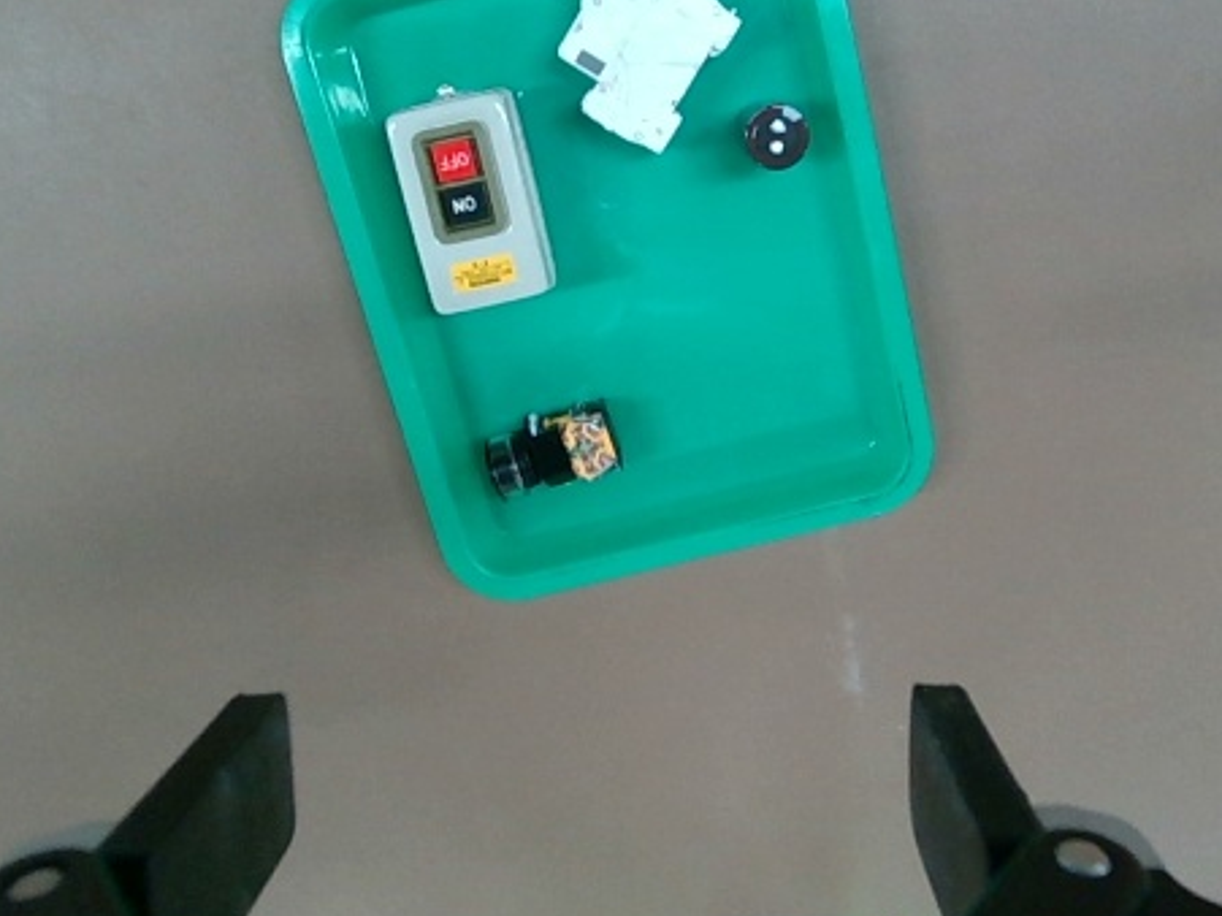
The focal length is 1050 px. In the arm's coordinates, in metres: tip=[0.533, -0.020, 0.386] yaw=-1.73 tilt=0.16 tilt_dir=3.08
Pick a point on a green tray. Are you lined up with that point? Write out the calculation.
Green tray: pixel (727, 302)
Where the gripper would land: (640, 250)
Gap right in the picture: about 0.045 m
Gap up in the picture: about -0.029 m
Picture right, in the arm's axes = (cos(yaw), sin(yaw)) = (cos(-1.73), sin(-1.73)) = (-0.159, -0.987)
Picture up, in the arm's axes = (-sin(yaw), cos(yaw)) = (0.987, -0.159)
Move = gap right * picture right + gap up * picture up = 0.045 * (-0.159, -0.987) + (-0.029) * (0.987, -0.159) = (-0.036, -0.040) m
Target = tip + move = (0.533, -0.020) + (-0.036, -0.040) = (0.497, -0.060) m
Distance to move = sqrt((-0.036)^2 + (-0.040)^2) = 0.054 m
Lined up (within 0.02 m)? 0.054 >= 0.02, so no
